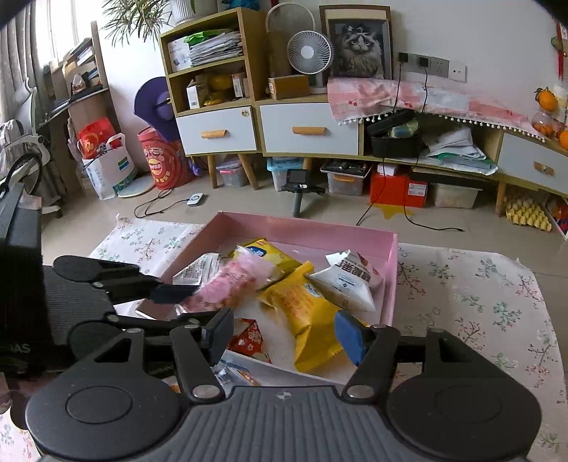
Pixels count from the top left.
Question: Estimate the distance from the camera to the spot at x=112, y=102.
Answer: 50.3 in

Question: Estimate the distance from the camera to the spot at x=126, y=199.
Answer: 52.8 in

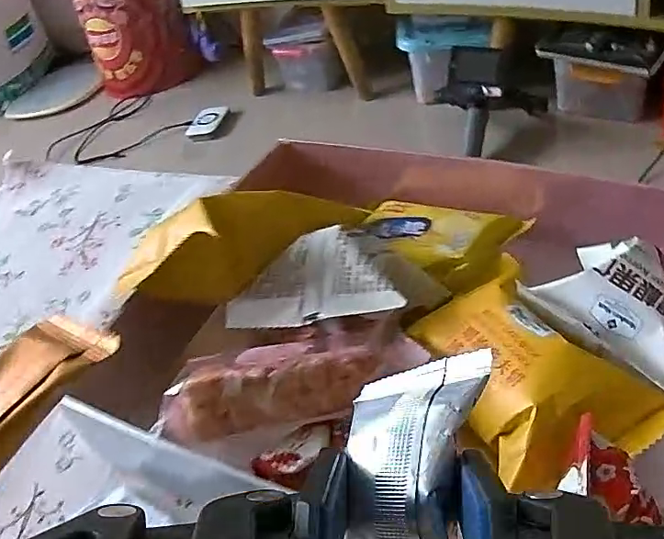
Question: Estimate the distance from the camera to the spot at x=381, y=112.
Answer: 44.5 in

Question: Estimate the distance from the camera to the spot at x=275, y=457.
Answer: 9.1 in

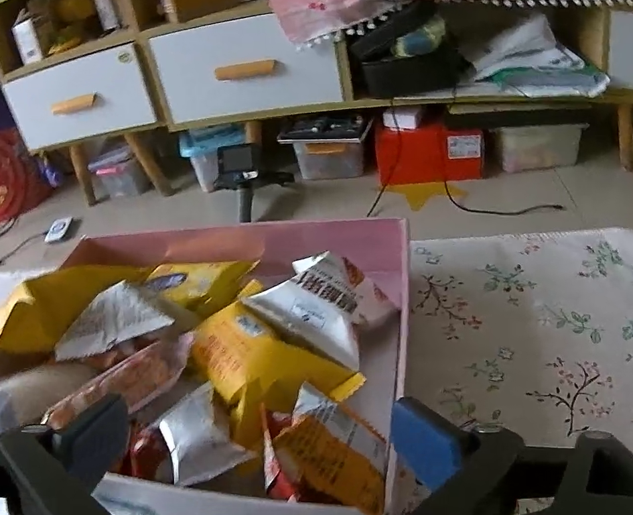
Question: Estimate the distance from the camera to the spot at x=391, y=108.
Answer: 38.7 in

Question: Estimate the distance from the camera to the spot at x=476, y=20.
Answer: 35.6 in

